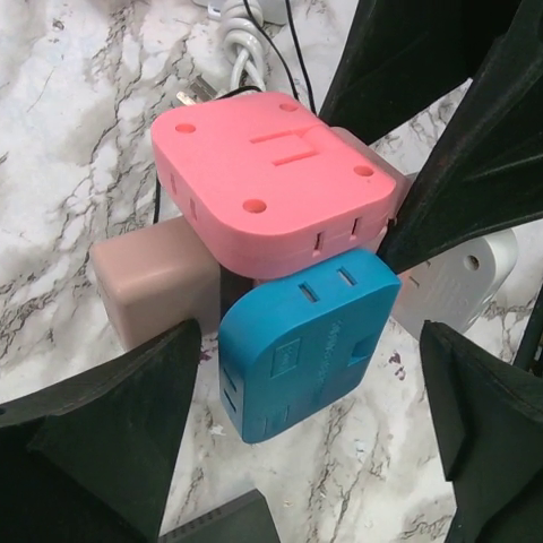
Coming at the white plug at (448,289) from the same side as the blue plug at (298,339): is that the right or left in the camera image?
left
If a flashlight at the white plug at (448,289) were aimed straight at the blue plug at (298,339), which way across the photo would its beam point, left or right?
left
